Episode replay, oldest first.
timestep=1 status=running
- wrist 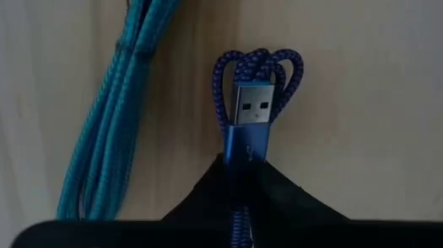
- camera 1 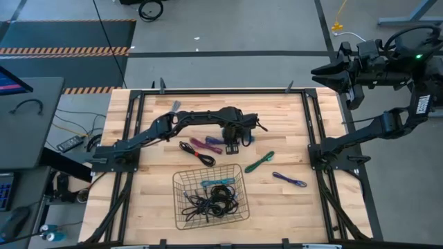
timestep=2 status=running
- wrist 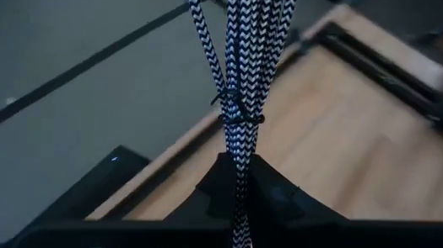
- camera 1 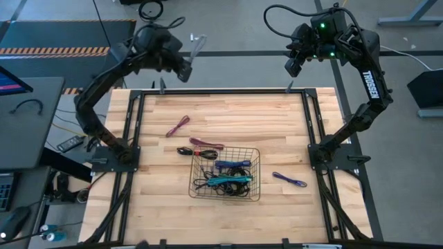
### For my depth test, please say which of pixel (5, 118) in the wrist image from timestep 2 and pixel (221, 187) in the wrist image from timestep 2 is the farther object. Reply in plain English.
Of pixel (5, 118) in the wrist image from timestep 2 and pixel (221, 187) in the wrist image from timestep 2, the more remote from the camera is pixel (5, 118) in the wrist image from timestep 2.

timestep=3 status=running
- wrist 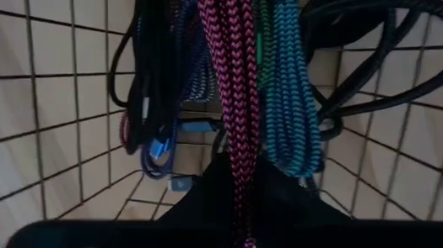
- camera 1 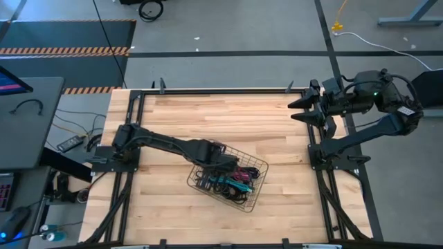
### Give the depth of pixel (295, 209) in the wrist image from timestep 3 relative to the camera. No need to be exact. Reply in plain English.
In camera coordinates, pixel (295, 209) in the wrist image from timestep 3 has a depth of 6 centimetres.

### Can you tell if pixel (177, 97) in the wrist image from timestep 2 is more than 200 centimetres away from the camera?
Nope.

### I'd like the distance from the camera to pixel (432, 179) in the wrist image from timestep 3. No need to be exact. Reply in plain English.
The distance between the lens and pixel (432, 179) in the wrist image from timestep 3 is 22 centimetres.

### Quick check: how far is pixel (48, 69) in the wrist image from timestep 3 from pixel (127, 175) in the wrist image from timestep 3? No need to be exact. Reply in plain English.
The actual distance between pixel (48, 69) in the wrist image from timestep 3 and pixel (127, 175) in the wrist image from timestep 3 is close to 12 centimetres.

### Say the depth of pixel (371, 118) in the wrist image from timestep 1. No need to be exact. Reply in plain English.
The distance between the camera and pixel (371, 118) in the wrist image from timestep 1 comes out to 11 centimetres.

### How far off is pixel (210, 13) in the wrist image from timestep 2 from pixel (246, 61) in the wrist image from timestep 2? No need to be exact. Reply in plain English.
The Euclidean distance from pixel (246, 61) in the wrist image from timestep 2 to pixel (210, 13) in the wrist image from timestep 2 measures 203 centimetres.

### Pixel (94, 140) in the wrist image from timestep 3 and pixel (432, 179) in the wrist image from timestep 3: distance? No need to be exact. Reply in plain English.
A straight line from pixel (94, 140) in the wrist image from timestep 3 to pixel (432, 179) in the wrist image from timestep 3 would be 29 centimetres long.

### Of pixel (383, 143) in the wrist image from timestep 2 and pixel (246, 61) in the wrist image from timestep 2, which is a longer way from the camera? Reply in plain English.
Seen from the camera, of pixel (383, 143) in the wrist image from timestep 2 and pixel (246, 61) in the wrist image from timestep 2 the further one is pixel (383, 143) in the wrist image from timestep 2.

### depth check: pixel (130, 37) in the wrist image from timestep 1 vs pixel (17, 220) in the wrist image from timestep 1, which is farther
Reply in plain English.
Between pixel (130, 37) in the wrist image from timestep 1 and pixel (17, 220) in the wrist image from timestep 1, the more distant from the lens is pixel (17, 220) in the wrist image from timestep 1.

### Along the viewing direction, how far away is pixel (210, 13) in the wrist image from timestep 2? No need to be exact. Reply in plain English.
Relative to the camera, pixel (210, 13) in the wrist image from timestep 2 sits at a depth of 196 centimetres.

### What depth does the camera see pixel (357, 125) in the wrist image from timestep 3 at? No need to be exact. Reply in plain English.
From the lens, pixel (357, 125) in the wrist image from timestep 3 is about 22 centimetres away.

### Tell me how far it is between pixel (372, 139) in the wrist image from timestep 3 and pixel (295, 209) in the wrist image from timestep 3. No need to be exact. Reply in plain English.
The distance of pixel (372, 139) in the wrist image from timestep 3 from pixel (295, 209) in the wrist image from timestep 3 is about 19 centimetres.

